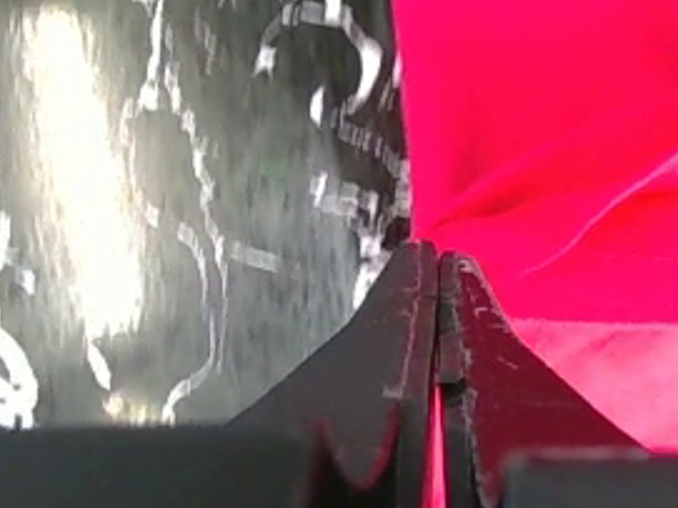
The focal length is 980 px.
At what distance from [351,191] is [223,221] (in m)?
0.031

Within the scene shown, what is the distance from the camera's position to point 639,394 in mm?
220

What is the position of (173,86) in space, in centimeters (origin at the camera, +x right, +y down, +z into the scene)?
(-3.8, -3.9, 22.7)

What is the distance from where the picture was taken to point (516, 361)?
98mm

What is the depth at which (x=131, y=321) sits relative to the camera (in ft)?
0.818

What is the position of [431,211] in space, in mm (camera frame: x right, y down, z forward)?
(22, -10, 226)

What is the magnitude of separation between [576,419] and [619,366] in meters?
0.141

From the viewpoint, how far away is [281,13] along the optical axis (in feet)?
0.724

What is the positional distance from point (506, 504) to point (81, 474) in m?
0.016

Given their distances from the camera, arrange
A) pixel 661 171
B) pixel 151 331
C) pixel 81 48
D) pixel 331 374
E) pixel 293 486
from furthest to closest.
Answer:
pixel 151 331
pixel 81 48
pixel 661 171
pixel 331 374
pixel 293 486

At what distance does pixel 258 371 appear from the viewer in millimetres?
255

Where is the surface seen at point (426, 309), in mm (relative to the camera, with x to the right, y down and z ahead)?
(10, 6, 115)

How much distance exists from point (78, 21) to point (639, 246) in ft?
0.433

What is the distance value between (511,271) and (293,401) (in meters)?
0.116

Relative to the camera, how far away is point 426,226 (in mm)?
228

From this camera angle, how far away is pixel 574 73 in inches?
8.43

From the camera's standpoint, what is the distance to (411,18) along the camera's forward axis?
0.216m

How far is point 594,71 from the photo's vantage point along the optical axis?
0.702ft

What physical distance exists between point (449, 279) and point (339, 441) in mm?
52

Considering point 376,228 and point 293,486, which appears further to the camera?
point 376,228

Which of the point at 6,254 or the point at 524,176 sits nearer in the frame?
the point at 524,176

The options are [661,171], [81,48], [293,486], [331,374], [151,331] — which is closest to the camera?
[293,486]

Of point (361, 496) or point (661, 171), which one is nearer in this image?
point (361, 496)
